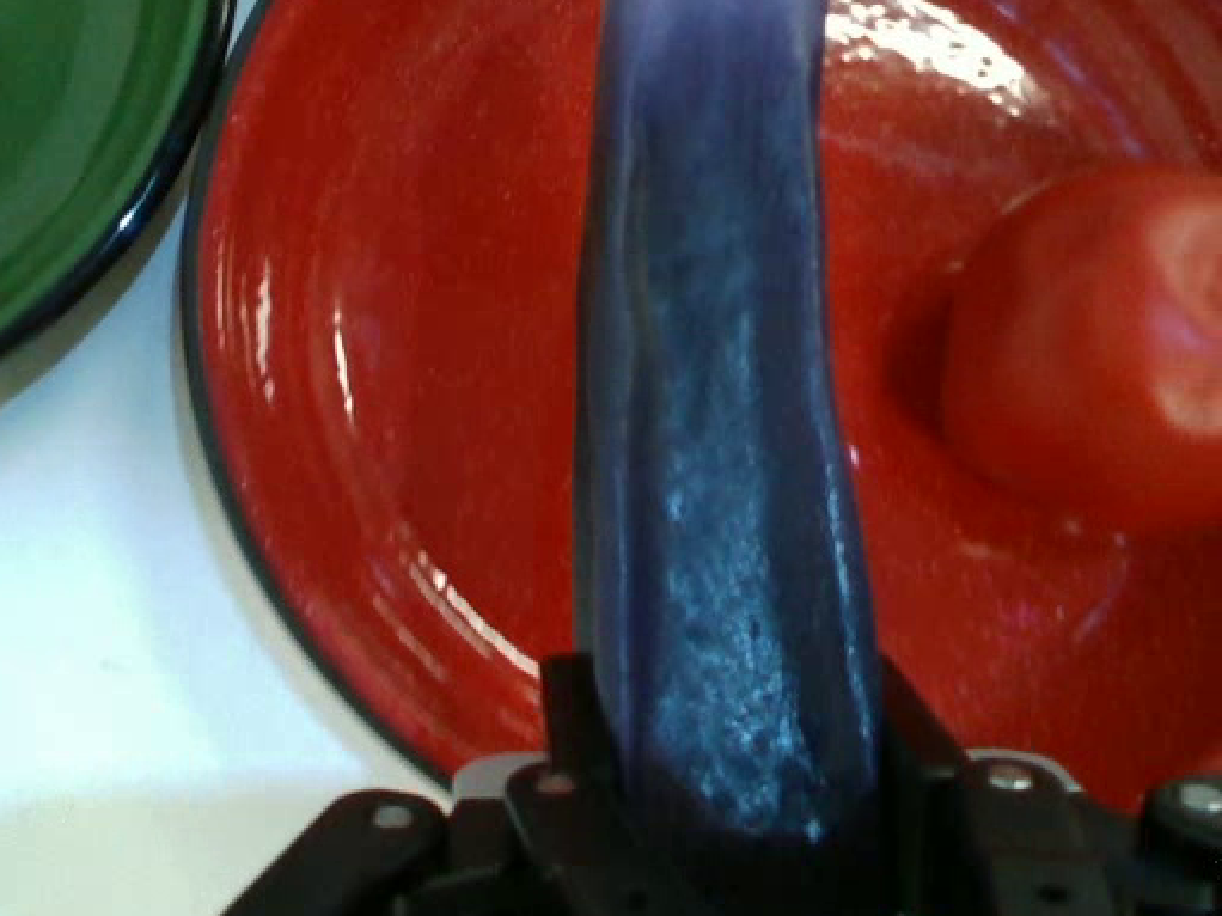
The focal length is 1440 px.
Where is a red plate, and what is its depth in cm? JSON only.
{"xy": [388, 386], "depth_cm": 30.7}
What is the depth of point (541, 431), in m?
0.308
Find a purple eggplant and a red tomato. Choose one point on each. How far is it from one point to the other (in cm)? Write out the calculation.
Purple eggplant: at (721, 436), depth ≈ 15.9 cm
Red tomato: at (1103, 362), depth ≈ 25.5 cm
Offset in the image plane ≈ 8.6 cm
Depth offset = 25.5 - 15.9 = 9.6 cm
Straight-line distance = √(offset in the image plane² + depth offset²) = √(8.6² + 9.6²) = 12.9 cm
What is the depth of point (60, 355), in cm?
31.1
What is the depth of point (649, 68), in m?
0.170
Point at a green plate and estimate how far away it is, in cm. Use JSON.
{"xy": [1, 171], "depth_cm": 30.9}
